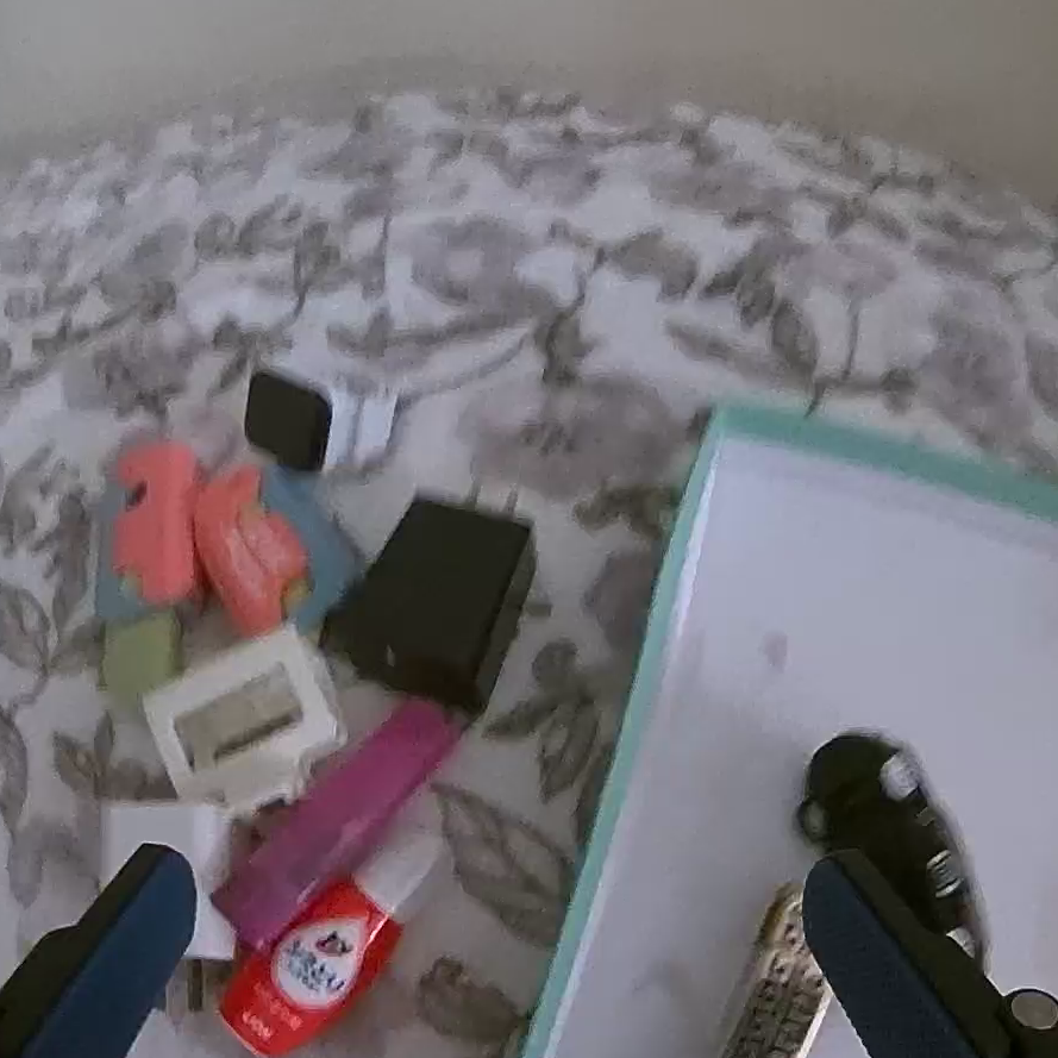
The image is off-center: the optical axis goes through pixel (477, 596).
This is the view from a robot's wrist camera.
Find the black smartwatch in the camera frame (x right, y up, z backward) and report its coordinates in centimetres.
(-6.7, 7.2, -22.8)
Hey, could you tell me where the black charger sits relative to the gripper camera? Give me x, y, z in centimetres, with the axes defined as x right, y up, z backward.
(-1.5, 0.9, -19.3)
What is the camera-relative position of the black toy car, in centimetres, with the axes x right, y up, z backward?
(9.3, -4.3, -14.7)
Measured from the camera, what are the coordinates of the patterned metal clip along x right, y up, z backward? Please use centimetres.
(6.0, -9.7, -14.2)
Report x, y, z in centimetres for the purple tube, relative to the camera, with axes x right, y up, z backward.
(-3.7, -4.8, -18.3)
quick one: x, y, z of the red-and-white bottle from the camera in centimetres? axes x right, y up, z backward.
(-4.2, -7.7, -16.6)
